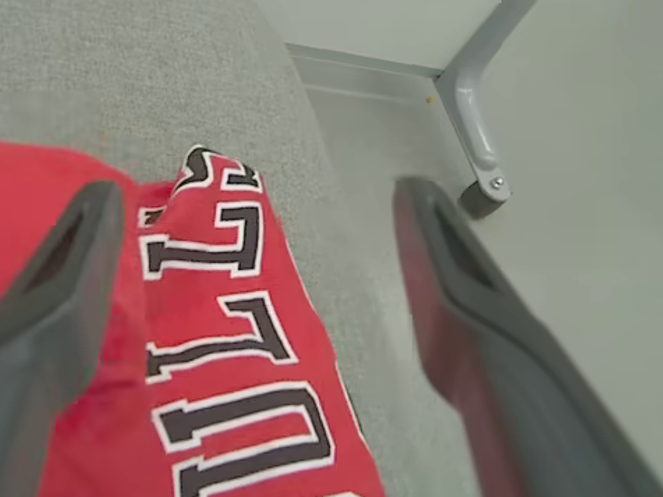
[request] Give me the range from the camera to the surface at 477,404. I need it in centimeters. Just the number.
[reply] 8.3
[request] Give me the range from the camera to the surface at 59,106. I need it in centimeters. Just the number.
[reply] 25.2
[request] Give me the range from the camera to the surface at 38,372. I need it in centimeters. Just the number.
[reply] 7.5
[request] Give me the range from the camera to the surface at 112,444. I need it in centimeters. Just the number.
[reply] 17.4
